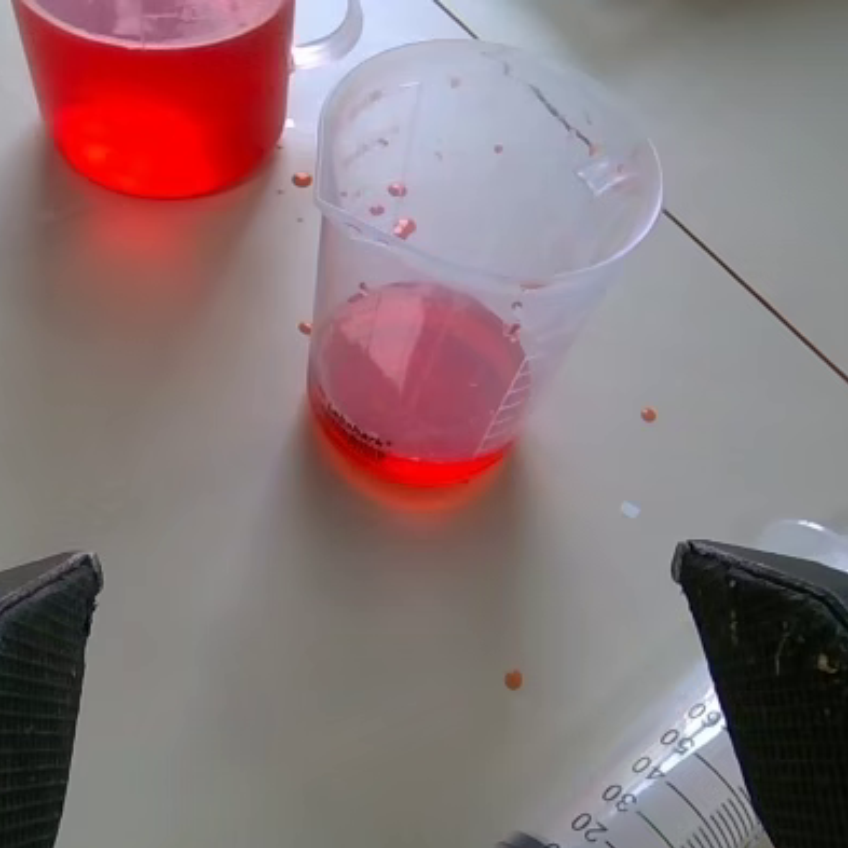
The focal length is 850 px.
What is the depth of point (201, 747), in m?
0.210
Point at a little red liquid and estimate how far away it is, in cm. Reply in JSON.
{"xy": [197, 130], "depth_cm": 27.0}
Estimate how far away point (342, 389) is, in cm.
22.6
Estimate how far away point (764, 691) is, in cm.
8.3
